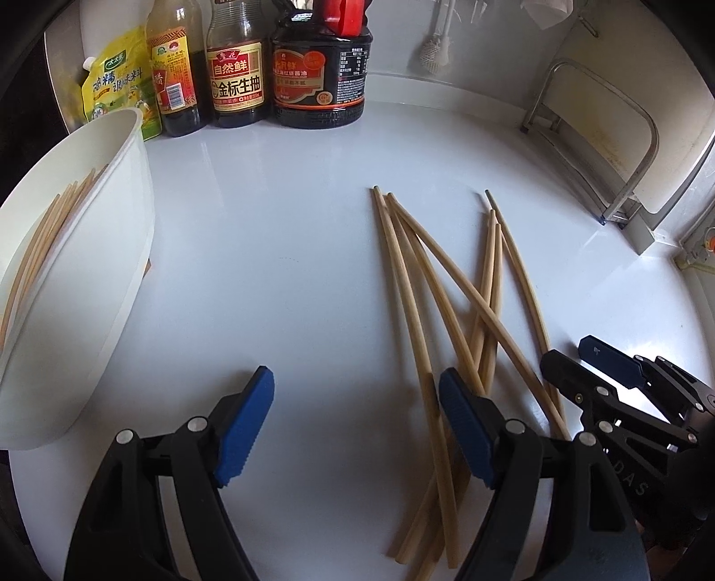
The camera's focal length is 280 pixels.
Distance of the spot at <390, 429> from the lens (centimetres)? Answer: 11.6 centimetres.
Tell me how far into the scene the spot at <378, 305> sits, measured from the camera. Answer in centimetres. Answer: 14.6 centimetres.
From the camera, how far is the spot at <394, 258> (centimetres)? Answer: 15.8 centimetres.
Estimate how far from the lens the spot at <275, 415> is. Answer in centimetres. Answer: 11.4 centimetres.
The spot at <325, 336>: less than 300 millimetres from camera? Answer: Yes.
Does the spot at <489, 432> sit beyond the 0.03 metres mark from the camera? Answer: Yes.
